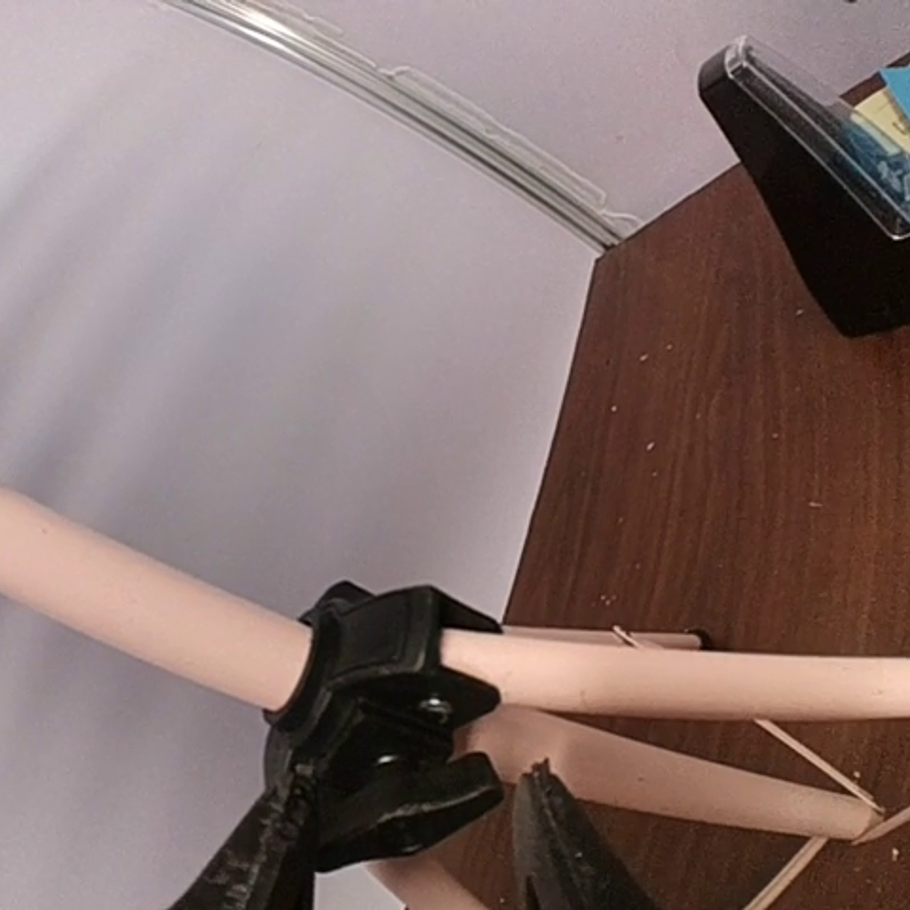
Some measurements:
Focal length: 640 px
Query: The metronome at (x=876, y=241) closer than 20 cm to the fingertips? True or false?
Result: False
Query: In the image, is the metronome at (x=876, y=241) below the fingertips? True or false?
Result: False
